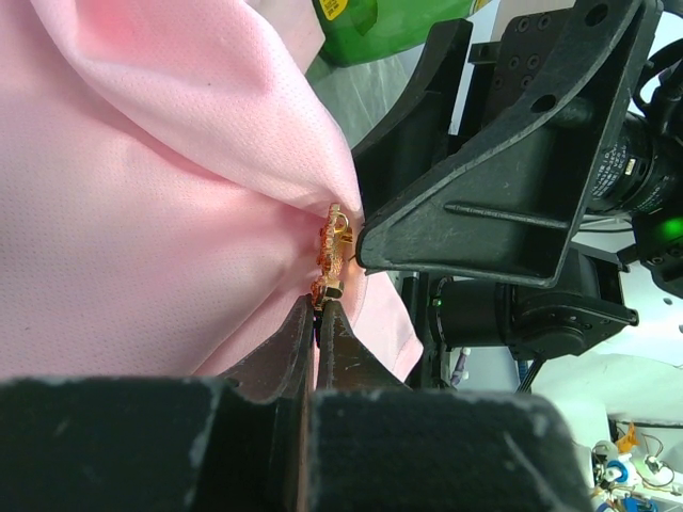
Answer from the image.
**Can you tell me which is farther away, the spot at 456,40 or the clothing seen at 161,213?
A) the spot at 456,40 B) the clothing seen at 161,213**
A) the spot at 456,40

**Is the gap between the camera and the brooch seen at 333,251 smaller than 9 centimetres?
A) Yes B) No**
B) No

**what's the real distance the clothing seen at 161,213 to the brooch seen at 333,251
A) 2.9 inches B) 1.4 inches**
A) 2.9 inches

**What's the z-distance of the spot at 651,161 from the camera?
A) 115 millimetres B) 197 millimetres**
B) 197 millimetres

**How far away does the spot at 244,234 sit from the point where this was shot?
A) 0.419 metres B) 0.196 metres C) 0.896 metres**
B) 0.196 metres

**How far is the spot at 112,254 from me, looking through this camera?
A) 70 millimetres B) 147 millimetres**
B) 147 millimetres

